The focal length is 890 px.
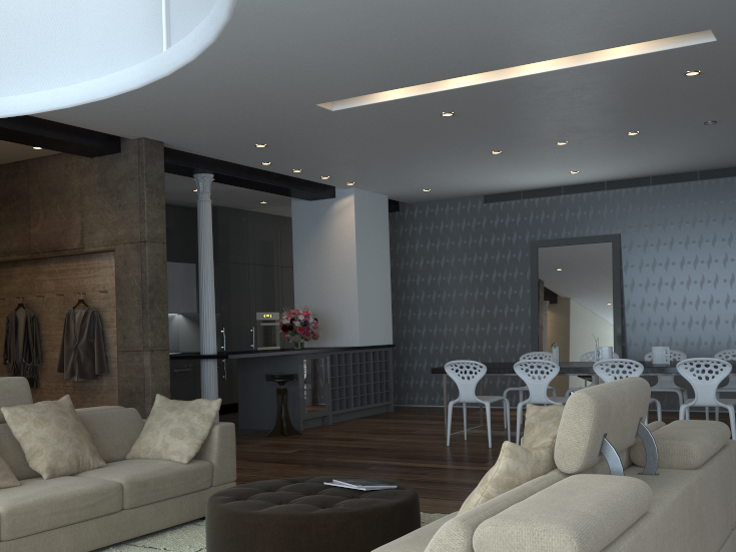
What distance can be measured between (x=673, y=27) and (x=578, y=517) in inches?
175

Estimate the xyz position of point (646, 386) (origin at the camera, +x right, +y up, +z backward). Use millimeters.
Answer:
(1035, -411, -3331)

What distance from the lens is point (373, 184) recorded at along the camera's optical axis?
11.4 meters

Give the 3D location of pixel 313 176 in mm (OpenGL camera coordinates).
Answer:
(-649, 1183, -10657)

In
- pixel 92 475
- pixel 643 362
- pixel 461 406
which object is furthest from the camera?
pixel 461 406

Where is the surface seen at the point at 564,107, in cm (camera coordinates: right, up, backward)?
(168, 144, -773)

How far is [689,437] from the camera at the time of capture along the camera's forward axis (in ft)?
11.4

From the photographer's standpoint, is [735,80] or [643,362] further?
[643,362]

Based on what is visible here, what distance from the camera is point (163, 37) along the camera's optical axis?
27.1 inches

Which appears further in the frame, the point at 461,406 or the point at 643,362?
the point at 461,406

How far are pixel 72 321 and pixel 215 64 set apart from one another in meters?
3.64

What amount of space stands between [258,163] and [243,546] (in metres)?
6.32

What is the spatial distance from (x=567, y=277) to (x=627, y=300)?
2.73 ft

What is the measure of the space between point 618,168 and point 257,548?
8252 millimetres

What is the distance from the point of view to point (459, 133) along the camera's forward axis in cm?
859

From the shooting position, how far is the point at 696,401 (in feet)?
24.6

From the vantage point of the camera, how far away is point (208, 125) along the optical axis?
309 inches

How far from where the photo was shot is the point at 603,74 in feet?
22.2

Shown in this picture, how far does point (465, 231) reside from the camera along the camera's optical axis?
12.8 metres

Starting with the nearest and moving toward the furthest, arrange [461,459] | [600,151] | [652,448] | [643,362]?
[652,448]
[461,459]
[643,362]
[600,151]

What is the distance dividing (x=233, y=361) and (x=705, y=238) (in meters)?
6.55

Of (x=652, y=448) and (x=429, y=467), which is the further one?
(x=429, y=467)

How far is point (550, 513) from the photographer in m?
2.13
